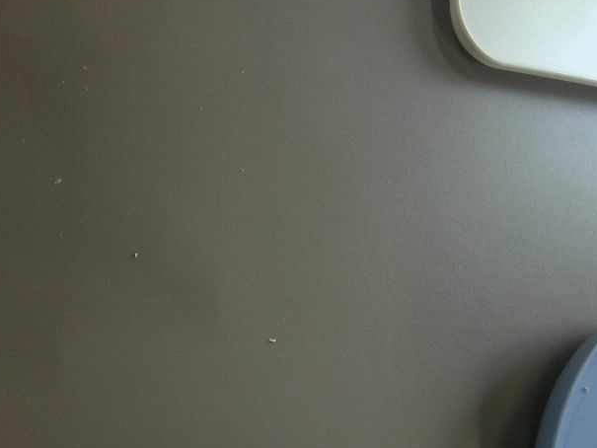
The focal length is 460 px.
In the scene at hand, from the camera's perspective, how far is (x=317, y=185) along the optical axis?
0.243 m

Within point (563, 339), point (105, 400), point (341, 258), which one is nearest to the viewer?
point (105, 400)

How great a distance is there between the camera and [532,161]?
1.000 ft

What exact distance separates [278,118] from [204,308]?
0.102 m

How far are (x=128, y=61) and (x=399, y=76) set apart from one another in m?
0.149

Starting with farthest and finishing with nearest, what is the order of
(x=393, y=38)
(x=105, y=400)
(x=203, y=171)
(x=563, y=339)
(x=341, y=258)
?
(x=563, y=339)
(x=393, y=38)
(x=341, y=258)
(x=203, y=171)
(x=105, y=400)

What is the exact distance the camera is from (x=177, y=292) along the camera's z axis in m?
0.211

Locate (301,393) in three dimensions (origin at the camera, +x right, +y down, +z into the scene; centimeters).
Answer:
(0.1, 8.5, 23.0)

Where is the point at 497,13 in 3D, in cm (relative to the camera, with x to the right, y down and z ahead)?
(12.8, -13.5, 29.4)

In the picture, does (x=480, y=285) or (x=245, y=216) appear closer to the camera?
(x=245, y=216)

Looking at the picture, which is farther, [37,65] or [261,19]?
[261,19]

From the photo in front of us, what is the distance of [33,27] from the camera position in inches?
7.80

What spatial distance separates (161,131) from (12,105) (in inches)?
2.38

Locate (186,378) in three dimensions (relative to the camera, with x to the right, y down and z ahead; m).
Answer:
(-0.051, 0.070, 0.209)

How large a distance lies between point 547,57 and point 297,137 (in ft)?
0.629

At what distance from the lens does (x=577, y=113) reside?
32.6cm

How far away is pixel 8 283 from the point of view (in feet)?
0.612

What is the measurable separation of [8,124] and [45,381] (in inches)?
4.23

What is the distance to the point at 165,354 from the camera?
8.14 inches

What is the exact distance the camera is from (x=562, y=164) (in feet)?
1.035

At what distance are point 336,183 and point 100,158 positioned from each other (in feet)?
0.385

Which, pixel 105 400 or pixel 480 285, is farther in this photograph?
pixel 480 285

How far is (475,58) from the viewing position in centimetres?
29.3
